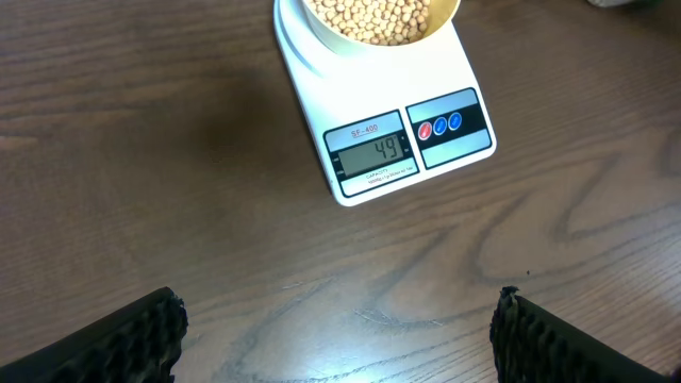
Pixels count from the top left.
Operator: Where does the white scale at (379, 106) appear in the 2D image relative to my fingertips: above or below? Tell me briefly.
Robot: The white scale at (379, 106) appears above the fingertips in the 2D image.
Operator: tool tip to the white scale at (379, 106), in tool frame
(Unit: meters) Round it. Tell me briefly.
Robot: Shift 0.03m to the right, 0.01m up and 0.21m forward.
